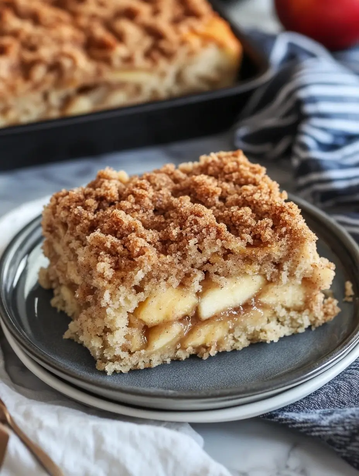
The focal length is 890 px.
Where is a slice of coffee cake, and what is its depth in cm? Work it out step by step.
Location: (183, 262)
Edge pixels: (42, 270), (333, 265)
Size in pixels = √((333 - 42)² + (270 - 265)²) = 291 px
Physical size ≈ 10.5 cm
Depth = focal length × physical size / size in pixels = 890 × 10.5 / 291 = 32.1 cm
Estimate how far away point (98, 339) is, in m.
0.32
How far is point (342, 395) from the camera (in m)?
0.31
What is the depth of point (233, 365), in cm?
31.7
